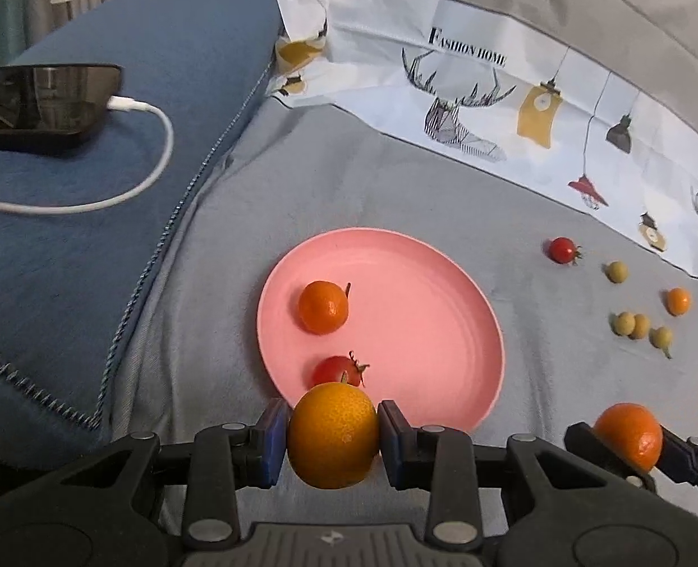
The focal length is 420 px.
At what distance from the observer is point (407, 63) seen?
58.5 cm

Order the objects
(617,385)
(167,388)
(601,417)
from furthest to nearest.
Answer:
(617,385), (167,388), (601,417)

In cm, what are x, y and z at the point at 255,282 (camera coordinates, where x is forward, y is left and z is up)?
(32.7, 7.5, 0.1)

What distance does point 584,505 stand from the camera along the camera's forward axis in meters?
0.060

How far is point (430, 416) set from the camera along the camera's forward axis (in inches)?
11.82

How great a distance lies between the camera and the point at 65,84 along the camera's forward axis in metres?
0.187

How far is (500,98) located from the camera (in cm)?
58.3

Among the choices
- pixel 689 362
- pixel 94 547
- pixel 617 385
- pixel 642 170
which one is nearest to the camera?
pixel 94 547

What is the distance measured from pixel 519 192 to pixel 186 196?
0.410 m

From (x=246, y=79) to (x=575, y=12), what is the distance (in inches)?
19.89

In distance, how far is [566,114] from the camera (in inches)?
23.15

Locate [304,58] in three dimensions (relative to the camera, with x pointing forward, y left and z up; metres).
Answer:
(0.542, 0.062, 0.329)

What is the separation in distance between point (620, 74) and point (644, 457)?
665 millimetres

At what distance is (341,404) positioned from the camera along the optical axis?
0.429 ft

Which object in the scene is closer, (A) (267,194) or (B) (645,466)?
(B) (645,466)

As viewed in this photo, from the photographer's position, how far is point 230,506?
0.065 metres

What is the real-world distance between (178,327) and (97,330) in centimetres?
6.8

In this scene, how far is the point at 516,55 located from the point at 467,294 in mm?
428

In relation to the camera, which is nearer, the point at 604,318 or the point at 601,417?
the point at 601,417

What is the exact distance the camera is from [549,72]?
545mm

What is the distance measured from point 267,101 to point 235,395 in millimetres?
381

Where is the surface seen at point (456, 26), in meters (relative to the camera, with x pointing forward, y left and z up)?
(0.531, -0.164, 0.392)

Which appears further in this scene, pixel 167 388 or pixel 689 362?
pixel 689 362
